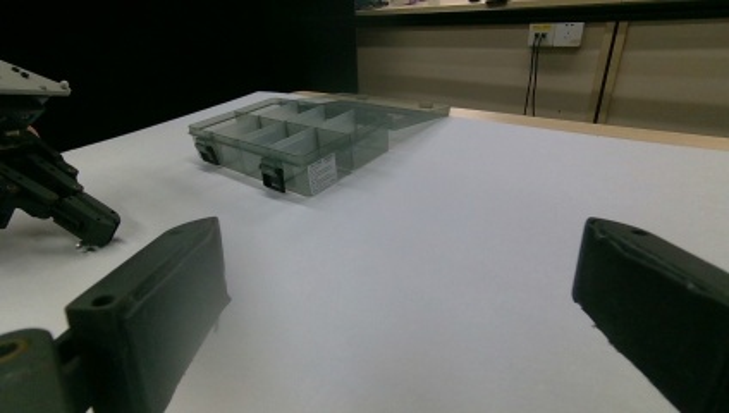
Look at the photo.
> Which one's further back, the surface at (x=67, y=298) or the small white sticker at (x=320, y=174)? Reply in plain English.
The small white sticker at (x=320, y=174) is farther.
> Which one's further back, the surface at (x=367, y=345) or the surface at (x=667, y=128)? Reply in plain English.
The surface at (x=667, y=128) is farther.
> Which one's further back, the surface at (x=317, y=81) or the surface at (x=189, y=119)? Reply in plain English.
The surface at (x=317, y=81) is farther.
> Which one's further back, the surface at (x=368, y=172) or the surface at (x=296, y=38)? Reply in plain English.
The surface at (x=296, y=38) is farther.
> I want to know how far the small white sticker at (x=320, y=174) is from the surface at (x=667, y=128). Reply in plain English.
I'd say 55.2 inches.
